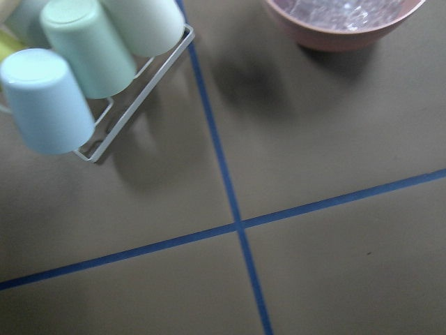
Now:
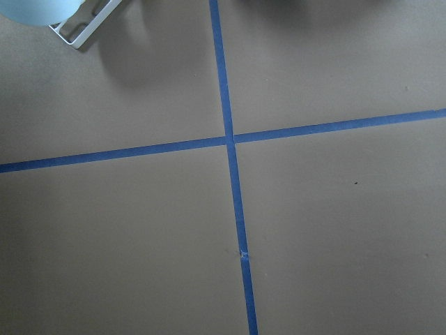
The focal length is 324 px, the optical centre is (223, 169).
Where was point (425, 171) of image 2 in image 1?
[434, 233]
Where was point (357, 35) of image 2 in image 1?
[339, 116]
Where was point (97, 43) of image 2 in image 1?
[111, 155]
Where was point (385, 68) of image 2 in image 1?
[372, 142]
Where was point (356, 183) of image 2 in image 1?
[370, 253]
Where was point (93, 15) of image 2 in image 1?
[106, 132]
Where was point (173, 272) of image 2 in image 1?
out of view
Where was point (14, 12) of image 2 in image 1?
[42, 147]
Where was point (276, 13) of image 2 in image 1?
[264, 109]
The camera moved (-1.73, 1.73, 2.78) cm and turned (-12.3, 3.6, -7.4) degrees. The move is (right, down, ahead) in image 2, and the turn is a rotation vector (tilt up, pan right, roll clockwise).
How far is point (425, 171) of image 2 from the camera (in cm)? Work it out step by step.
Same point in image 1: (434, 233)
Lens distortion: small
With the camera's turn undone = (434, 233) rotated by (12.3, -3.6, 7.4) degrees = (396, 185)
Disparity in x = 396 - 425 = -29 px
Pixels from centre = 396 - 223 = 173 px
Depth = (focal length * move right - pixels from centre * move ahead) / disparity = (324 * (-1.73) - 173 * 2.78) / (-29) = (-560.52 - 480.94) / (-29) = -1041.46 / (-29) = 35.9 cm
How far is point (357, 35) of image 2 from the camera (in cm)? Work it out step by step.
Same point in image 1: (339, 116)
Lens distortion: small
With the camera's turn undone = (339, 116) rotated by (12.3, -3.6, 7.4) degrees = (333, 58)
Disparity in x = 333 - 357 = -24 px
Pixels from centre = 333 - 223 = 110 px
Depth = (focal length * move right - pixels from centre * move ahead) / disparity = (324 * (-1.73) - 110 * 2.78) / (-24) = (-560.52 - 305.8) / (-24) = -866.32 / (-24) = 36.1 cm
